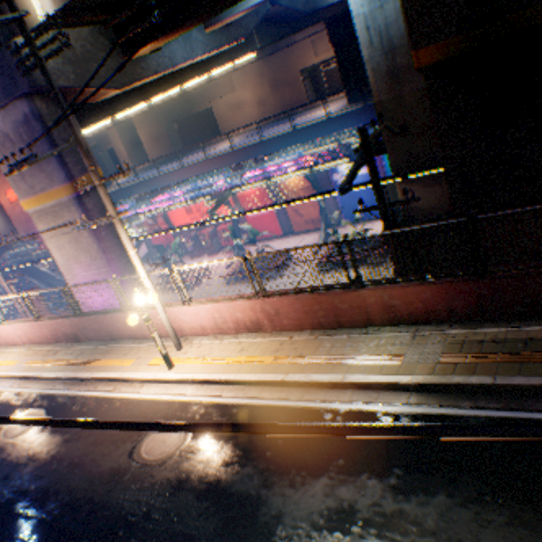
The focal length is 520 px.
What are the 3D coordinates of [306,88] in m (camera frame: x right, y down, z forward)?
(3.10, -18.21, 57.22)

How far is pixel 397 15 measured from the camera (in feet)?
64.8

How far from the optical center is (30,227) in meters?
48.8

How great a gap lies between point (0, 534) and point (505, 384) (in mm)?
10290

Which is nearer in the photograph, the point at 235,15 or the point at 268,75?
the point at 235,15

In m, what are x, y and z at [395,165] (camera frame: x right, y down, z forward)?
(4.71, -3.97, 22.10)

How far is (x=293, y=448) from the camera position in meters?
9.65

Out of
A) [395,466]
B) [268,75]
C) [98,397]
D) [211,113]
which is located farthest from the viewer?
[211,113]

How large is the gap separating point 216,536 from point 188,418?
375 cm

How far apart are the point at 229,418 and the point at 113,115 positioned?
527 inches

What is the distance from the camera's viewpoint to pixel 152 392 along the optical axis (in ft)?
43.7

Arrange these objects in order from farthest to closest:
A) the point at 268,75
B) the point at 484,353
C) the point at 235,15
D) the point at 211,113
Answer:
the point at 211,113 → the point at 268,75 → the point at 235,15 → the point at 484,353

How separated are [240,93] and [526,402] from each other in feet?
182

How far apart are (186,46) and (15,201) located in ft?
110

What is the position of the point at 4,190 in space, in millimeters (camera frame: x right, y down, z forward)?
(-25027, -7477, 47063)

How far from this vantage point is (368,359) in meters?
11.2

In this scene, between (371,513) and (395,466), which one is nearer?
(371,513)

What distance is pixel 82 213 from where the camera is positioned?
17.1 m

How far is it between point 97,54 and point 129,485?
14.0 metres

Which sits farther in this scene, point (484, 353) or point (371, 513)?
point (484, 353)

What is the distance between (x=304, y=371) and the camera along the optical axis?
455 inches

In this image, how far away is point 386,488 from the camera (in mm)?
8129

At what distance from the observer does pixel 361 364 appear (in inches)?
437
